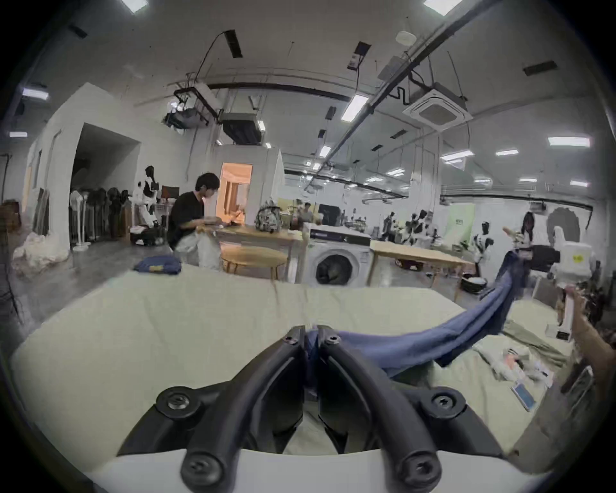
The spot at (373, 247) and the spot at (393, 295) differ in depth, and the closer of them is the spot at (393, 295).
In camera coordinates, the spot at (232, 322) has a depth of 0.56 m.
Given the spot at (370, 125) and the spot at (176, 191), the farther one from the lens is the spot at (370, 125).
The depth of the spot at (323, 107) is 5.70 m.
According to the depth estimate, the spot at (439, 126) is 2.56 m from the camera.
